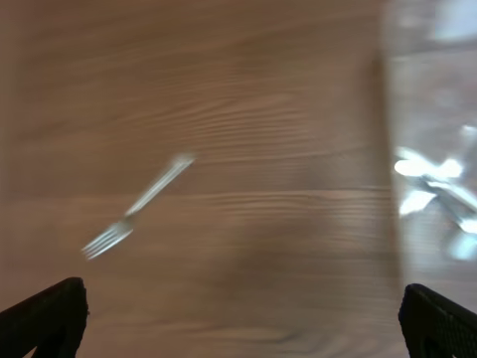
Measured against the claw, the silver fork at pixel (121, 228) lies left.
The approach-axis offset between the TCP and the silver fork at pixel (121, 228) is 30.6 cm.
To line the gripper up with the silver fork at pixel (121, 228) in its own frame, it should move 17.4 cm left and 18.8 cm down.
